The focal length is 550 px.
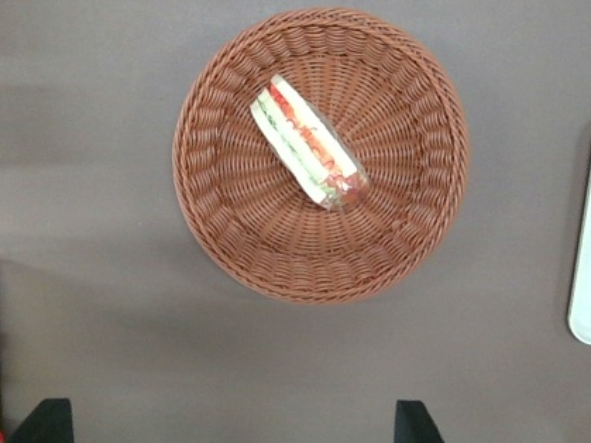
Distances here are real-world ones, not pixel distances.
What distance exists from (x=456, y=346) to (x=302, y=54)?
37.6cm

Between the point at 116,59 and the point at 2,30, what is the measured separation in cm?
12.4

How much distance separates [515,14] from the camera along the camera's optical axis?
0.577 meters

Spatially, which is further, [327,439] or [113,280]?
[327,439]

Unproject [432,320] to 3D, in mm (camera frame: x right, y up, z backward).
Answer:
(159, -116, -639)

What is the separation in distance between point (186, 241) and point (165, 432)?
0.799ft

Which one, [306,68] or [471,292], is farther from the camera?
[471,292]

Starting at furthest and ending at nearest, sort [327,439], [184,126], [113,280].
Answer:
1. [327,439]
2. [113,280]
3. [184,126]

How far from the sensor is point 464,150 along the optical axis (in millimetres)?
544

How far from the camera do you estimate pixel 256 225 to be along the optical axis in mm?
600

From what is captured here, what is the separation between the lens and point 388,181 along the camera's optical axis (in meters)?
0.593

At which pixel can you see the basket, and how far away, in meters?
(234, 217), 0.597 meters

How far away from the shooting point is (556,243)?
0.624 meters

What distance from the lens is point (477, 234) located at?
62.1 centimetres

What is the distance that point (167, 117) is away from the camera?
59.1cm

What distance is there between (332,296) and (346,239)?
7.0 cm

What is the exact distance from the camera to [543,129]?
0.600 meters

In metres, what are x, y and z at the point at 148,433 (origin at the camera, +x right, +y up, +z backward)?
(-0.181, -0.262, -0.662)
